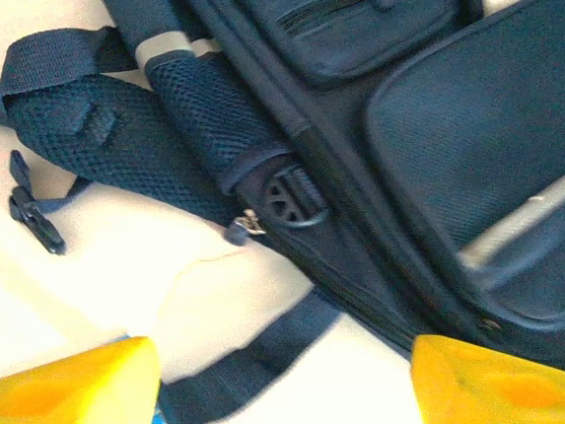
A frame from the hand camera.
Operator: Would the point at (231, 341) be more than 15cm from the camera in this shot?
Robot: yes
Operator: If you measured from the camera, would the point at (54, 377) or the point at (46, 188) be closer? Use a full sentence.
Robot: When the point at (54, 377) and the point at (46, 188) are compared by distance to the camera, the closer is the point at (54, 377).
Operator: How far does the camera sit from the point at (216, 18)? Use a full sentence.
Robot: The distance from the camera to the point at (216, 18) comes out to 19.6cm.
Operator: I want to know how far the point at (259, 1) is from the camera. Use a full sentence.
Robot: The point at (259, 1) sits 19.6cm from the camera.
